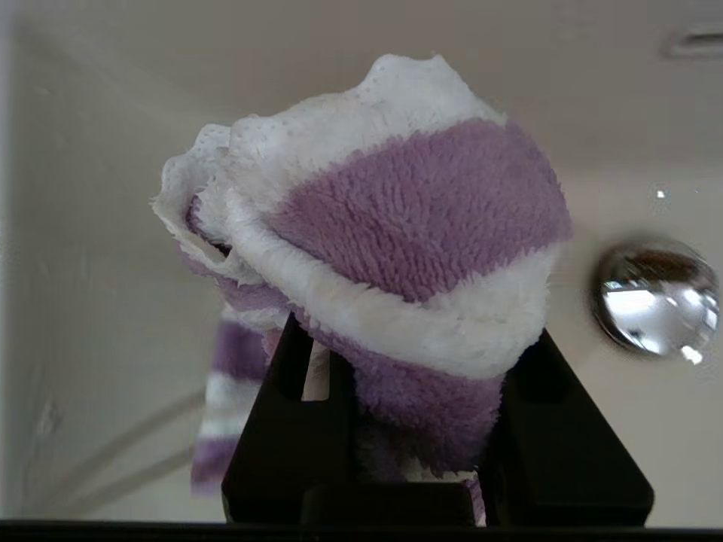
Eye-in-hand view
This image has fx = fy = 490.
Compare the spot at pixel x=590, y=106 with the towel near x=403, y=226: which one is closer to the camera?
a) the towel near x=403, y=226
b) the spot at pixel x=590, y=106
a
Find the distance between the spot at pixel x=706, y=303 and the camera.
a) 445mm
b) 284mm
b
In this picture, how far from the camera is the spot at pixel x=58, y=344?
a) 185mm
b) 90mm
c) 777mm
d) 379mm
a
dist the towel near x=403, y=226 to the spot at pixel x=555, y=306?
a) 511mm
b) 234mm
b
Is the spot at pixel x=709, y=62 nearer to the camera than the spot at pixel x=59, y=255, or the other way round?
a) the spot at pixel x=709, y=62
b) the spot at pixel x=59, y=255
b
